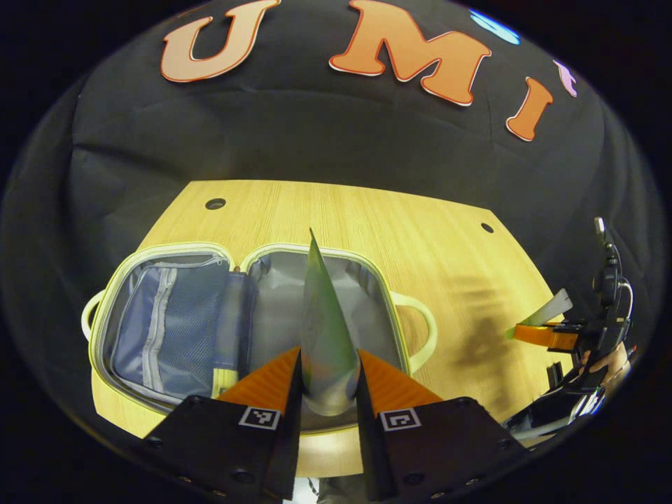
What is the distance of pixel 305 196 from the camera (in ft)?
2.02

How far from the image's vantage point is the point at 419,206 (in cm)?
68.6

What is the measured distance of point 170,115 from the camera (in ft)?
1.18

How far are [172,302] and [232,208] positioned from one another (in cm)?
34.2

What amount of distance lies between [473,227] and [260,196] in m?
0.70

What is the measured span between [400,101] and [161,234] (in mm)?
702

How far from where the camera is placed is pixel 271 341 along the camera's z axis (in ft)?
0.96

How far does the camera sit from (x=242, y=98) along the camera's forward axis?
38.6 centimetres

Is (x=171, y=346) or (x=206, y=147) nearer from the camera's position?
(x=171, y=346)

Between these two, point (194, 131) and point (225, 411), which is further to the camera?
point (194, 131)

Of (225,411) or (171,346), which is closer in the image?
(225,411)

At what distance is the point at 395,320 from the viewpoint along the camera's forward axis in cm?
28.4

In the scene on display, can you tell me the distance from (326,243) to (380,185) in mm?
344

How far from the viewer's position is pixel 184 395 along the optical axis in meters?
0.17

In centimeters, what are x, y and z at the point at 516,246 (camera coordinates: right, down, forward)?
(68.9, -3.0, 64.7)

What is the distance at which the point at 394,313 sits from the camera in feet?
0.96

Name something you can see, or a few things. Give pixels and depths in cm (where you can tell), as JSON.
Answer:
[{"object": "pale yellow suitcase", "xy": [246, 318], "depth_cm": 27.6}, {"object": "green sachet", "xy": [322, 329]}, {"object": "wooden table", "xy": [372, 217], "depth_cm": 59.1}]

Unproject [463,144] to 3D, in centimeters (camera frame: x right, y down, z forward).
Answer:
(39.8, -37.9, 53.7)
